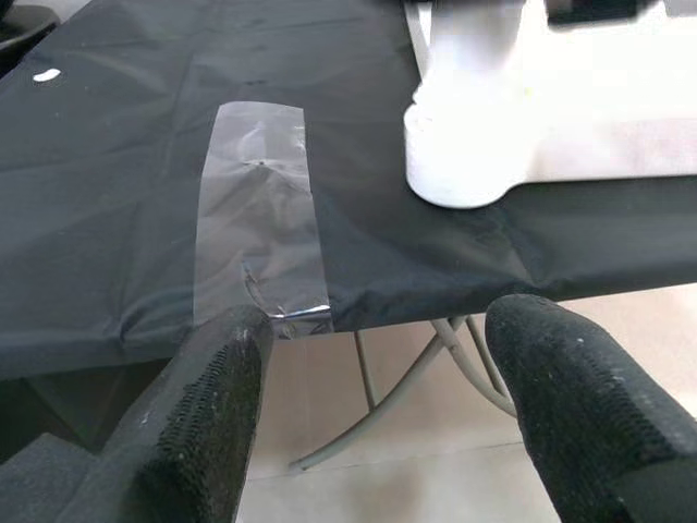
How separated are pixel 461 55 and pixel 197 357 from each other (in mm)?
153

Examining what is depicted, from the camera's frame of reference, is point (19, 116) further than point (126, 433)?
Yes

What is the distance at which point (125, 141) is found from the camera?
0.950 ft

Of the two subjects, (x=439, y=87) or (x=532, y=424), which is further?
(x=439, y=87)

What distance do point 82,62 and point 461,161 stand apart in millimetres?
387

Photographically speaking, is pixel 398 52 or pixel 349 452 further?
pixel 349 452

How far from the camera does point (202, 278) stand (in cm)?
19.7

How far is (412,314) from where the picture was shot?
7.62 inches

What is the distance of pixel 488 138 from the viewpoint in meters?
0.195

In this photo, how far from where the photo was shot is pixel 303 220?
8.58 inches

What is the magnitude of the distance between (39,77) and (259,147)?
0.263 metres

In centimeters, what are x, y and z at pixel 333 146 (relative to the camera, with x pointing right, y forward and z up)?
(-0.9, 26.4, 6.9)

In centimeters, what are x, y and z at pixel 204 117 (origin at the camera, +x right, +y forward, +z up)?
(-9.9, 30.3, 10.0)

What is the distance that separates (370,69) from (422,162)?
17.5 cm

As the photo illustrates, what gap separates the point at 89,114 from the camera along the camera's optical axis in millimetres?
324

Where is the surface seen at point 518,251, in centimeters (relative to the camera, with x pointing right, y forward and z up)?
(7.6, 19.7, 0.5)

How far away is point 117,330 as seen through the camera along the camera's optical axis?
0.612ft

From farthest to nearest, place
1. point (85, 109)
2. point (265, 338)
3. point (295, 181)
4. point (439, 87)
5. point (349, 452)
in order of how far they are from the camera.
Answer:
point (349, 452)
point (85, 109)
point (295, 181)
point (439, 87)
point (265, 338)

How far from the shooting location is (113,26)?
0.478 meters

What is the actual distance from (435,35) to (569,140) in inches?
3.30

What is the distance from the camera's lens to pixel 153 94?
341mm

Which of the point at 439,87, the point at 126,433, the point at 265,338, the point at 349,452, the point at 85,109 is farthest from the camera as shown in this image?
the point at 349,452

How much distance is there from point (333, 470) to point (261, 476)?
13.0 centimetres
